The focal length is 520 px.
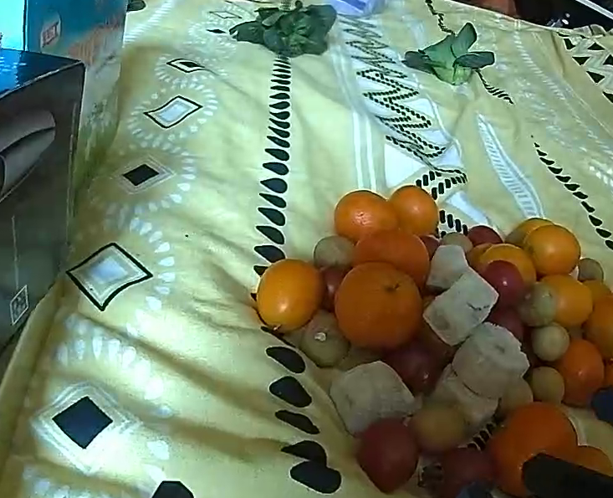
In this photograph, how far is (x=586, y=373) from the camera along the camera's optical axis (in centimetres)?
25.5

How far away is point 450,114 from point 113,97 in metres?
0.369

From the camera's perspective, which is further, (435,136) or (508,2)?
(508,2)

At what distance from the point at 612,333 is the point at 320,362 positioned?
177mm

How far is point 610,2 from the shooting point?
1.190 m

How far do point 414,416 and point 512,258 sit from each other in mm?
117

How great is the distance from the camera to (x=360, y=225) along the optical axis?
1.075 feet

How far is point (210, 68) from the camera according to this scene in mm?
501

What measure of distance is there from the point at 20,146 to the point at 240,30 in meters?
0.518

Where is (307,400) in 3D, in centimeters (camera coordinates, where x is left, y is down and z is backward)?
(0.0, 6.5, -21.6)

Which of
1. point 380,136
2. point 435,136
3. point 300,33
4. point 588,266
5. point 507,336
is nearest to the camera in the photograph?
point 507,336

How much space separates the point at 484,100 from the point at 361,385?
52.8 centimetres

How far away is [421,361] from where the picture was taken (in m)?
0.239

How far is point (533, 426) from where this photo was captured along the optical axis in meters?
0.203

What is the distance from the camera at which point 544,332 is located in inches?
10.23

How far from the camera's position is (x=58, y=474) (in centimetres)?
16.5

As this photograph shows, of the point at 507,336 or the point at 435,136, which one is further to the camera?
the point at 435,136

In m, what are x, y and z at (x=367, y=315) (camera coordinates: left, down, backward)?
(-0.027, 0.030, -0.230)

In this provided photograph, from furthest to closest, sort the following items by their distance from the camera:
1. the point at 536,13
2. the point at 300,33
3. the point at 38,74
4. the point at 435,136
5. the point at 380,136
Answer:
the point at 536,13 > the point at 300,33 > the point at 435,136 > the point at 380,136 > the point at 38,74

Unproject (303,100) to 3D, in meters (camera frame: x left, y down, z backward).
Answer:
(0.003, -0.141, -0.472)

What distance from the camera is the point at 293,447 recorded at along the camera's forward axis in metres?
0.193

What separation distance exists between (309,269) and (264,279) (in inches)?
0.89

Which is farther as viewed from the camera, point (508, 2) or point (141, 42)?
point (508, 2)
